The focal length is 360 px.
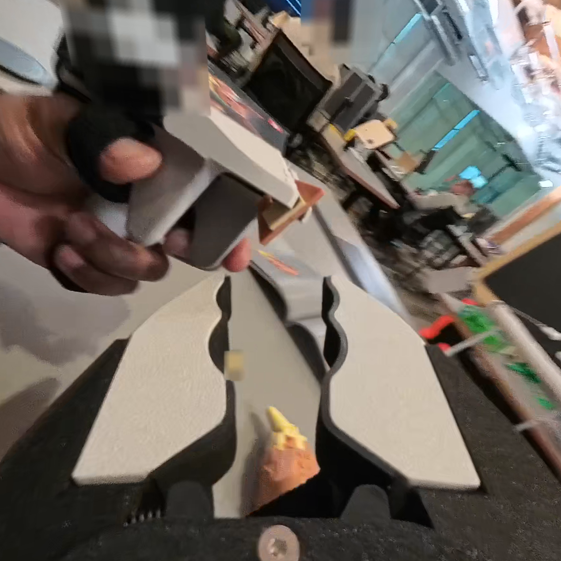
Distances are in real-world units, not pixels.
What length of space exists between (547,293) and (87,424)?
663 millimetres

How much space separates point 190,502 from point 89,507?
0.053ft

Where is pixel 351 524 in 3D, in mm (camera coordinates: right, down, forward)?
(11, 36, 51)

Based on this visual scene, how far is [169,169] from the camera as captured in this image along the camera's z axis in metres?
0.140

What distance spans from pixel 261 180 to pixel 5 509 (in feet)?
0.355

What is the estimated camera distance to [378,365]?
0.087 meters

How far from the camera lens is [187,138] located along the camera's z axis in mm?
130

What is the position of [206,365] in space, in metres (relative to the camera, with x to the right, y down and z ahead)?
(-0.018, 0.021, 0.084)

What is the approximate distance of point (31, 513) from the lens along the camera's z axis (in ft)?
0.179

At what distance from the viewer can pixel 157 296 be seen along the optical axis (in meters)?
0.322

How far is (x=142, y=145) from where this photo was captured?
138 mm

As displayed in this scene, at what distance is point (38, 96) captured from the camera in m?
0.161

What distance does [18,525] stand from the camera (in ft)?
0.174

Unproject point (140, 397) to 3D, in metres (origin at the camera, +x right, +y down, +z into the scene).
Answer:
(-0.030, 0.025, 0.075)

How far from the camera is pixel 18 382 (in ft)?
0.666
